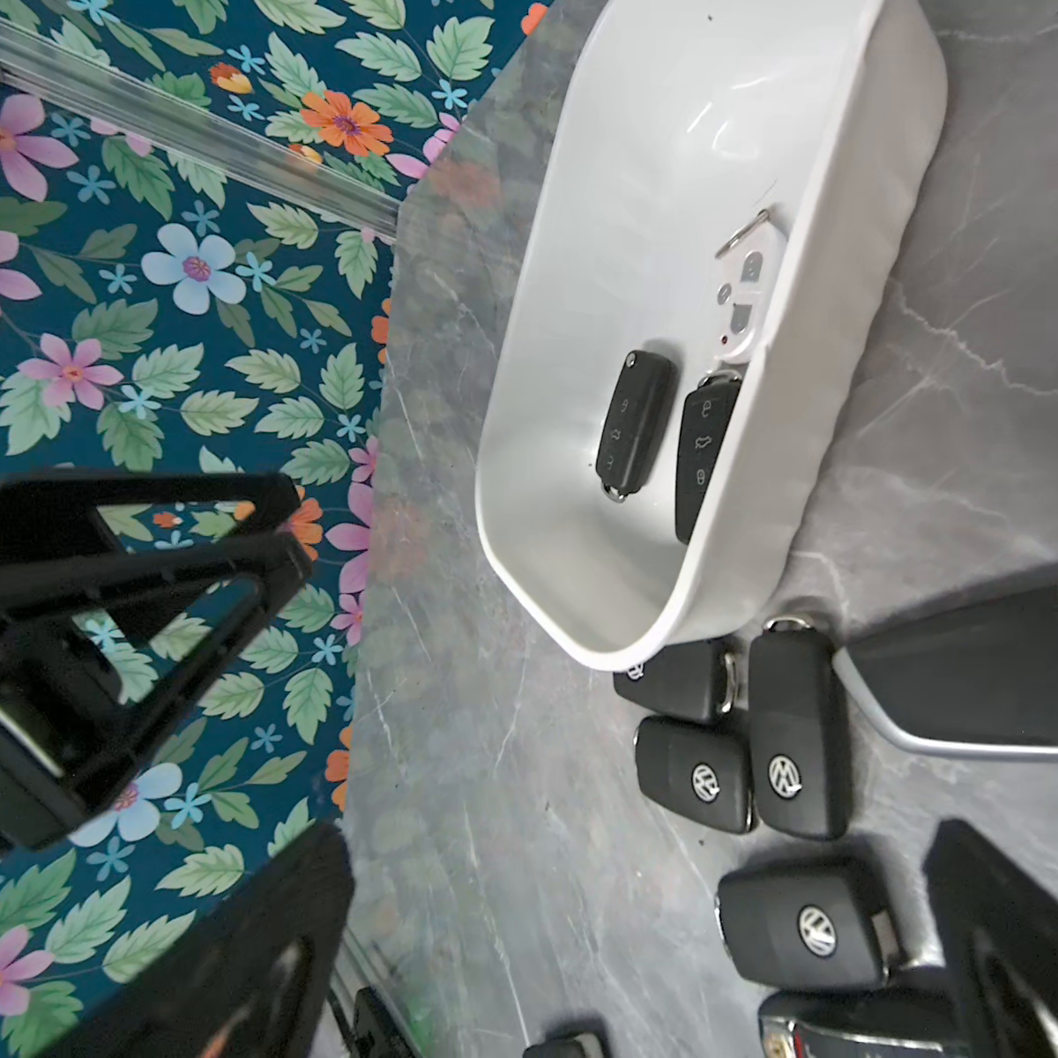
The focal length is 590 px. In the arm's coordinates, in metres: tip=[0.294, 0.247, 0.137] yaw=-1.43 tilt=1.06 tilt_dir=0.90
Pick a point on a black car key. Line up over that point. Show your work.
Black car key: pixel (691, 762)
Going straight down, the gripper lands at: (962, 769)
Offset right in the picture ≈ -0.091 m
Offset up in the picture ≈ -0.007 m
Picture right, in the arm's axes = (cos(yaw), sin(yaw)) = (cos(-1.43), sin(-1.43)) = (0.140, -0.990)
Picture up, in the arm's axes = (-sin(yaw), cos(yaw)) = (0.990, 0.140)
Move = offset right × picture right + offset up × picture up = -0.091 × (0.140, -0.990) + (-0.007) × (0.990, 0.140) = (-0.020, 0.089) m
Target = tip + move = (0.294, 0.247) + (-0.020, 0.089) = (0.274, 0.336) m
Length of the move = √((-0.020)² + 0.089²) = 0.091 m
Already lined up (within 0.02 m)? 0.091 ≥ 0.02, so no
